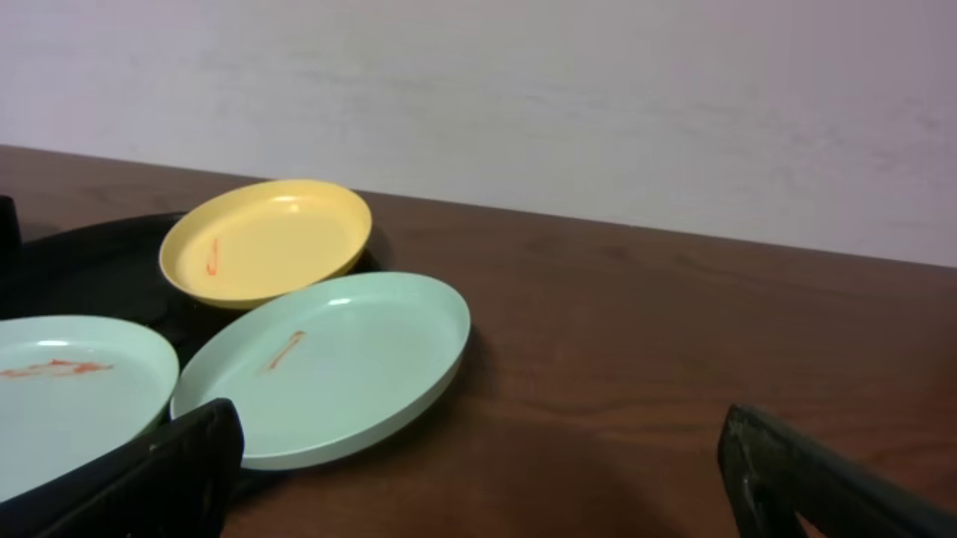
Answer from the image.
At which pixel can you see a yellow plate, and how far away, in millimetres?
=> (268,238), 452 millimetres
